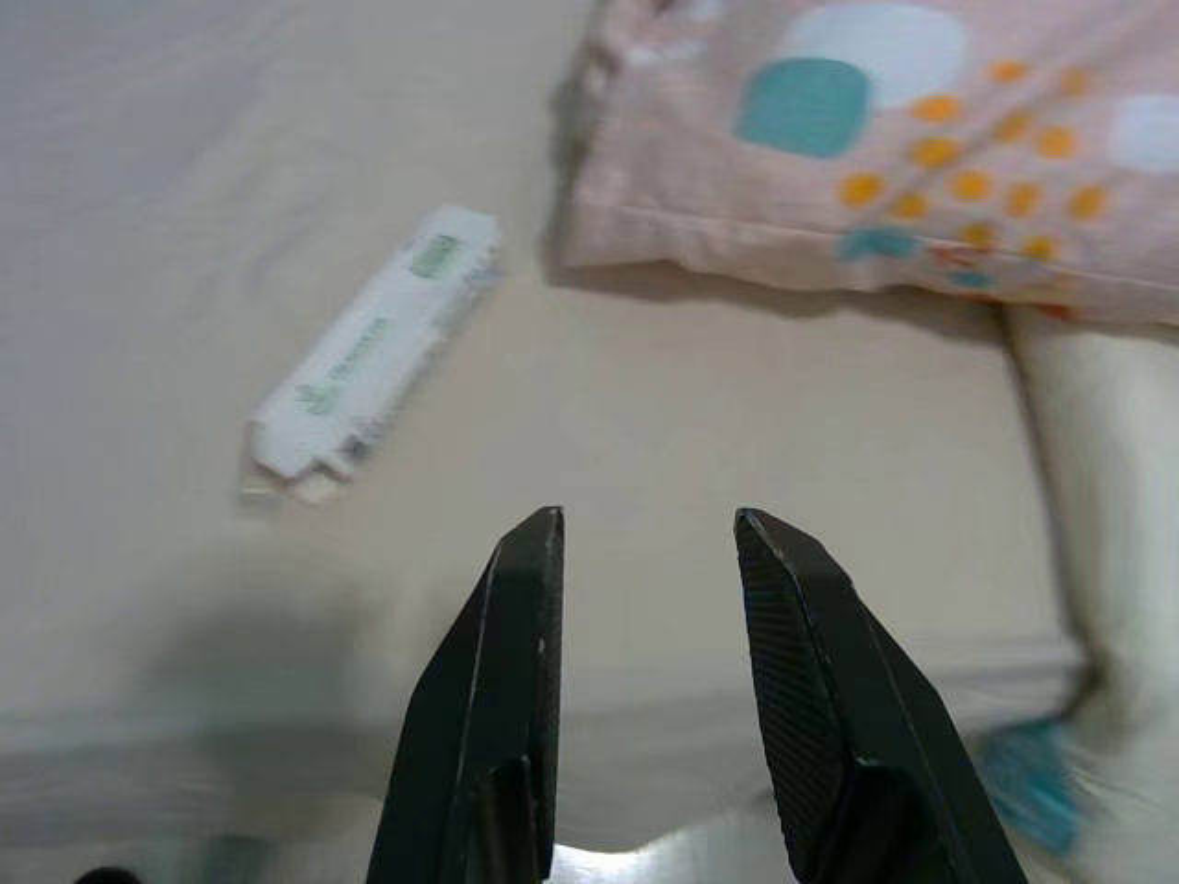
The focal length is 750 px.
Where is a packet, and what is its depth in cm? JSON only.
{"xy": [371, 352], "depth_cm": 32.9}
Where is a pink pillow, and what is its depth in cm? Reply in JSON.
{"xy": [885, 129], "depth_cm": 30.9}
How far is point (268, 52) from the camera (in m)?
0.44
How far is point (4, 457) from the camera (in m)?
0.33
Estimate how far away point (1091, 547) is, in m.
0.34
